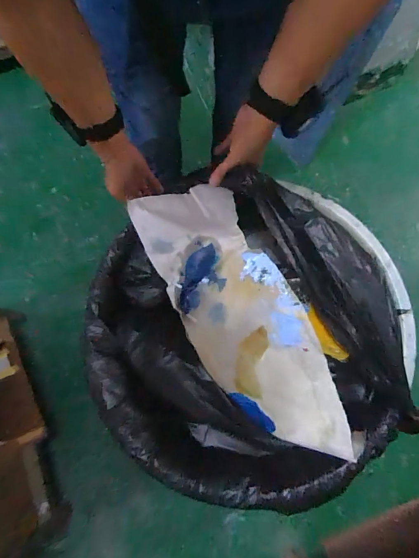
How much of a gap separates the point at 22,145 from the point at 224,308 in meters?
1.322

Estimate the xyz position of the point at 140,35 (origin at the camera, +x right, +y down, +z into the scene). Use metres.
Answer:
(-0.105, -0.373, 0.488)

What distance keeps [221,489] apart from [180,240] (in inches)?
13.91

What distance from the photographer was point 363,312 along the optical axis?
0.457m

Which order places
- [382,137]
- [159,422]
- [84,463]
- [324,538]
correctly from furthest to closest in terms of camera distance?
[382,137] → [84,463] → [324,538] → [159,422]

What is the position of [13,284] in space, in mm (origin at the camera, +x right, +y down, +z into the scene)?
(-709, 20, 1154)

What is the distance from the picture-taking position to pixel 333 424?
41.2 cm

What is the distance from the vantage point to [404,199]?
3.928 feet

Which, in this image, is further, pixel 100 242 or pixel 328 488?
pixel 100 242

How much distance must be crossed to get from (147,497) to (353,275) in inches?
35.87

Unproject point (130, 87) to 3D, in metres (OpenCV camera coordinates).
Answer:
(-0.137, -0.329, 0.550)

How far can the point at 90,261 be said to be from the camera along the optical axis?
1.135m

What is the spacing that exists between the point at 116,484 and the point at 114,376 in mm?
689

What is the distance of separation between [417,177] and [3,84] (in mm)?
1677

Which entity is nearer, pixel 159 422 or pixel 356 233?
pixel 159 422

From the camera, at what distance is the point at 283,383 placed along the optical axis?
17.20 inches

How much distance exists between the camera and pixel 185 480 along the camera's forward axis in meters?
0.437

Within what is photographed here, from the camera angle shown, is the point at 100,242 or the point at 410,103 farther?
the point at 410,103

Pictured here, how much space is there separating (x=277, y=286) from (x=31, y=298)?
1034mm

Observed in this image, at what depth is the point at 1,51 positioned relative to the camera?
4.193ft

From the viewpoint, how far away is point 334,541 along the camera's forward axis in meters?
0.857

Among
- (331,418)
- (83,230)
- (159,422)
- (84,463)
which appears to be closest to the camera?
(331,418)

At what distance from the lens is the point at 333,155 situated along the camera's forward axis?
4.114ft
